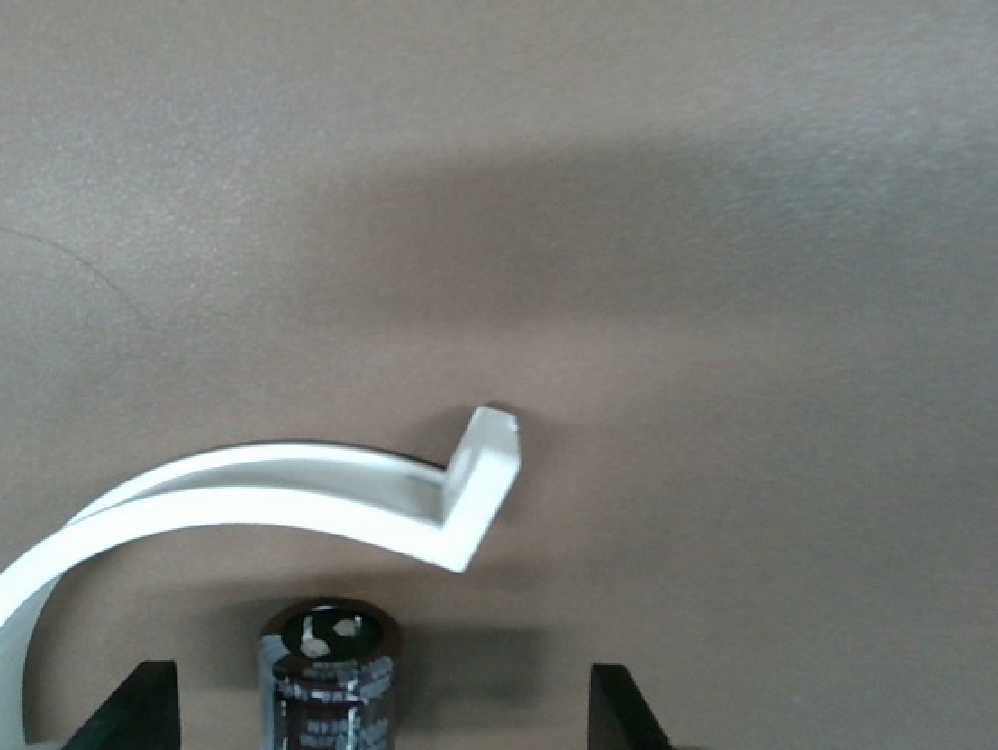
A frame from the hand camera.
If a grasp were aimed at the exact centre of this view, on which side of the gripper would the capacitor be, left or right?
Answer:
left
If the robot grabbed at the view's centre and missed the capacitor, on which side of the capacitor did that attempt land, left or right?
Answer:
right
